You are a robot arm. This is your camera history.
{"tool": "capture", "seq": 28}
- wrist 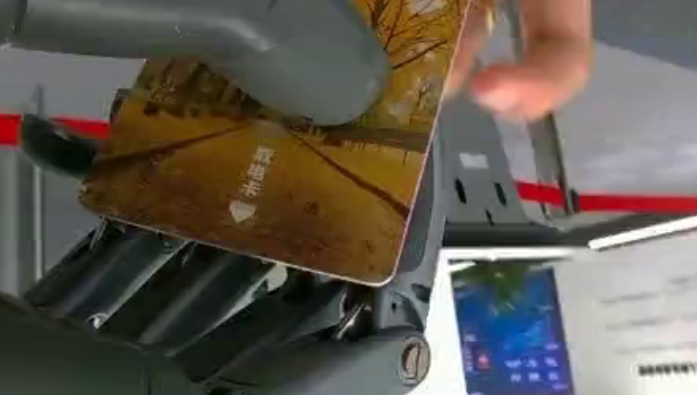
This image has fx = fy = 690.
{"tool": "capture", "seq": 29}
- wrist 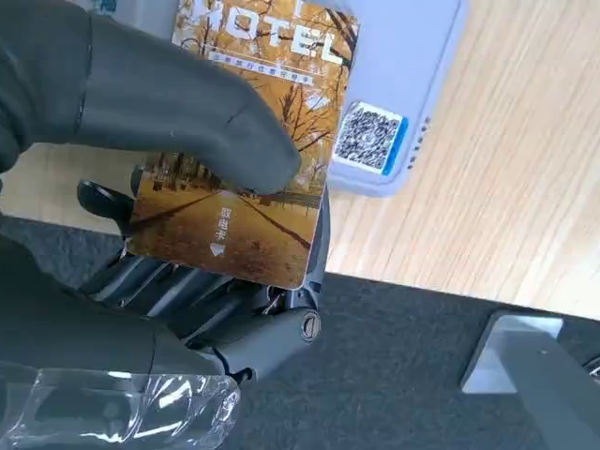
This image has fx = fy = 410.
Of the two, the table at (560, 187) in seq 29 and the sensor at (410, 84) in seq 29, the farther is the table.
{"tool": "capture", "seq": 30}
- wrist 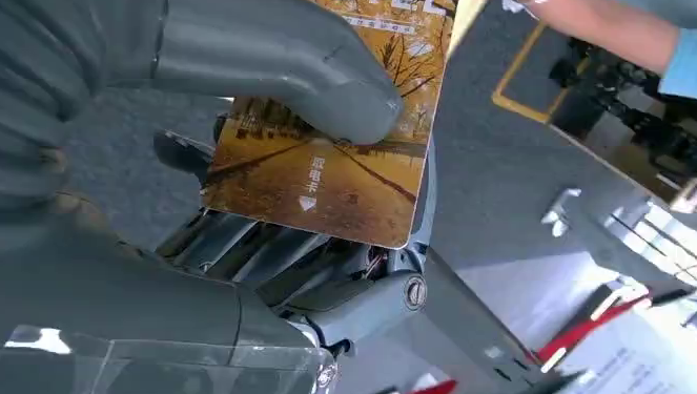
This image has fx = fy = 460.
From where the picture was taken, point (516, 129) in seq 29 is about 21cm away.
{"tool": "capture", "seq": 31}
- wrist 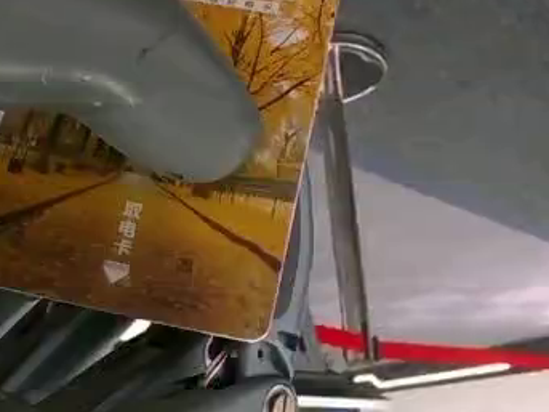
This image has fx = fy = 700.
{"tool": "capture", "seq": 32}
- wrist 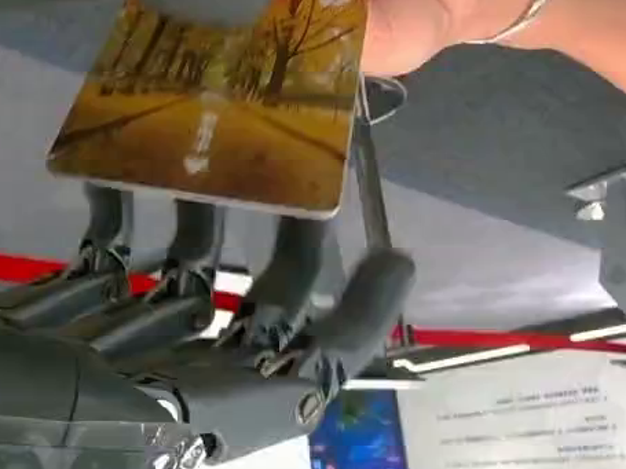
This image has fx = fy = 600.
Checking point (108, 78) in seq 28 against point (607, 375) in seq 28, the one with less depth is point (108, 78) in seq 28.
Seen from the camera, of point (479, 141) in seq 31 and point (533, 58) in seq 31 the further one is point (479, 141) in seq 31.
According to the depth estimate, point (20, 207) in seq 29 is 17cm from the camera.
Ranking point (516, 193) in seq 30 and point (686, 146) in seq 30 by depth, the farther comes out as point (516, 193) in seq 30.
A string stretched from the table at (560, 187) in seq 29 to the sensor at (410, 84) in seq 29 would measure 13cm.
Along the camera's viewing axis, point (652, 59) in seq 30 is 62cm out.
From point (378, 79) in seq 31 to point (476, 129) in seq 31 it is 62cm.
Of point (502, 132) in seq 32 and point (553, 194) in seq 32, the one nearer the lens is point (502, 132) in seq 32.
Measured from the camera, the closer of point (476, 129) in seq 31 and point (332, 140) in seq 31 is point (332, 140) in seq 31.
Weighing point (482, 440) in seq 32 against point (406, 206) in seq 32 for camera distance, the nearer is point (406, 206) in seq 32.
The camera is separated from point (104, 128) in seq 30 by 118cm.
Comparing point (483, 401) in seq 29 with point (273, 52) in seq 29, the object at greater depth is point (483, 401) in seq 29.
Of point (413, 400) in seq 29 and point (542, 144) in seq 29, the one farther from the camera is point (413, 400) in seq 29.
